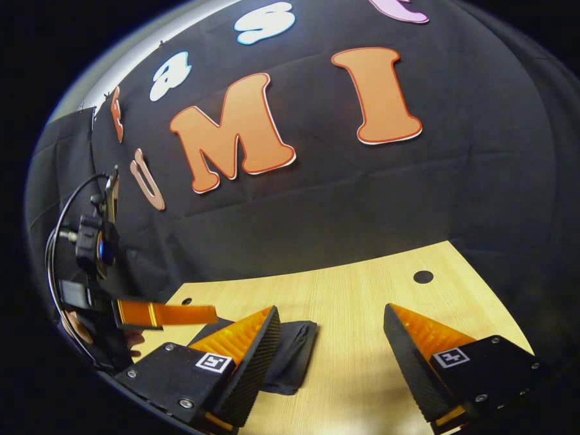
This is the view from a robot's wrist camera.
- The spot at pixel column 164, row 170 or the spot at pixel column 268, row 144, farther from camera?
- the spot at pixel column 164, row 170
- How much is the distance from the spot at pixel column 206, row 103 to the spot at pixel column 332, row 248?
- 64.1 cm
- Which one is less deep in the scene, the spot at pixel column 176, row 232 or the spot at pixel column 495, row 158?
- the spot at pixel column 495, row 158
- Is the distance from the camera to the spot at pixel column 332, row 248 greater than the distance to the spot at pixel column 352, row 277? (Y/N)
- Y
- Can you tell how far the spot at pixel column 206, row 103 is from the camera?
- 48.1 cm
